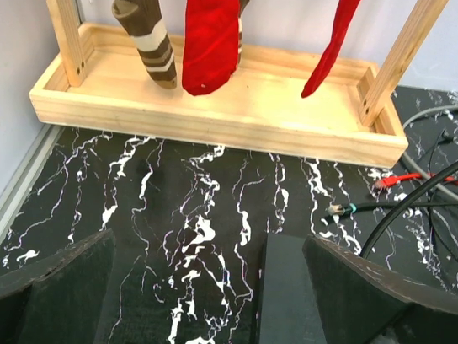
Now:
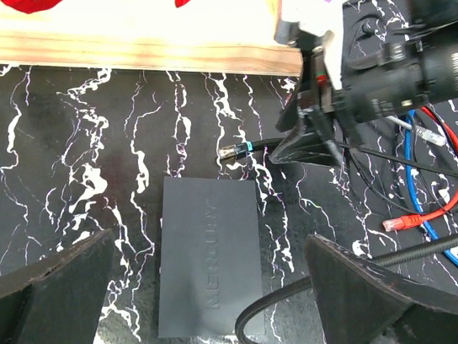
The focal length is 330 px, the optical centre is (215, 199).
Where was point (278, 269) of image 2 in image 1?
hidden
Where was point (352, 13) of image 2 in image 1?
[430, 123]
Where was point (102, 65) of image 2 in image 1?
[218, 143]
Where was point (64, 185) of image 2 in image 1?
[180, 229]
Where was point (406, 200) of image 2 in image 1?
out of view
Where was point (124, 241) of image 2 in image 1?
[226, 284]
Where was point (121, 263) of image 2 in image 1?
[222, 303]
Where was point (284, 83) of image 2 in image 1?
[371, 171]
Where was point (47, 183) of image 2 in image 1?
[166, 226]
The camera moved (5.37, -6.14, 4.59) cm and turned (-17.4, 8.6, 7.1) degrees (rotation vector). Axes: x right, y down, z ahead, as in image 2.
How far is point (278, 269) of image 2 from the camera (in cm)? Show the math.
Match in image 1: hidden, so can't triangulate
Estimated depth ≈ 35.5 cm
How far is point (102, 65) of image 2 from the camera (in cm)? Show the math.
Match in image 1: (218, 143)
Lens distortion: small
Corrected for the turn = (218, 143) rotated by (17.4, -8.6, -7.1) degrees = (151, 33)
Parallax in x = 151 − 102 = 49 px
Pixels from centre = 151 − 215 = -64 px
Depth = (focal length × move right − pixels from centre × move ahead) ÷ parallax = (330 × 5.37 − (-64) × 4.59) ÷ 49 = (1772.1 − (-293.76)) ÷ 49 = 2065.86 ÷ 49 = 42.2 cm
